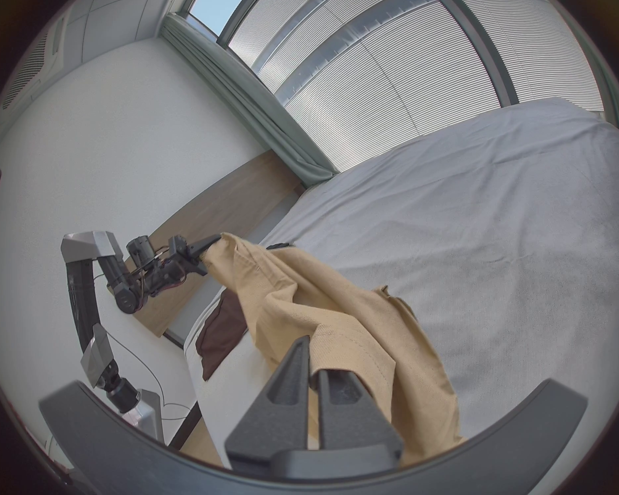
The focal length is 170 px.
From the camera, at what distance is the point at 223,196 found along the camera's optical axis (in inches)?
39.92

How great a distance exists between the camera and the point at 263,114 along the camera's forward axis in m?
1.07

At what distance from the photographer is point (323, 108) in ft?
3.29

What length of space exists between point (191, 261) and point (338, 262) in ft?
1.04

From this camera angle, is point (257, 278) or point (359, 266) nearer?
point (257, 278)

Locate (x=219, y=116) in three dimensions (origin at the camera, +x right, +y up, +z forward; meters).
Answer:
(-0.732, 1.060, 1.080)

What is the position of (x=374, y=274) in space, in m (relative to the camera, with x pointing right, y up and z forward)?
(0.122, -0.049, 0.305)

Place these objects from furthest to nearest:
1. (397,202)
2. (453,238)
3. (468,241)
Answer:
1. (397,202)
2. (453,238)
3. (468,241)

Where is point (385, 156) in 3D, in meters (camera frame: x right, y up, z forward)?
(0.433, 0.523, 0.862)

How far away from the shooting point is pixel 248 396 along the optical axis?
254mm

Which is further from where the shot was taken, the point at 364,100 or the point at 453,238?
the point at 364,100

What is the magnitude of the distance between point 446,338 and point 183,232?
3.657ft

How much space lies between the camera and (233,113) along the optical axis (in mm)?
1149

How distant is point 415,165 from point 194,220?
1126mm

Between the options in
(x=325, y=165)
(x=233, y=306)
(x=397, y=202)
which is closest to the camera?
(x=397, y=202)

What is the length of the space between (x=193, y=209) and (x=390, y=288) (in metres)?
1.07

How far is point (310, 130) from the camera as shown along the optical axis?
45.45 inches

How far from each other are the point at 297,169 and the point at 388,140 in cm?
69.6

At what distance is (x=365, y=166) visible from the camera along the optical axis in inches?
36.83

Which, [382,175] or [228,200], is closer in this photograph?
[382,175]

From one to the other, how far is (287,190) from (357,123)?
28.96 inches

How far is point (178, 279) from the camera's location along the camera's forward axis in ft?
0.97

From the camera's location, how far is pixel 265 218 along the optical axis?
3.944ft
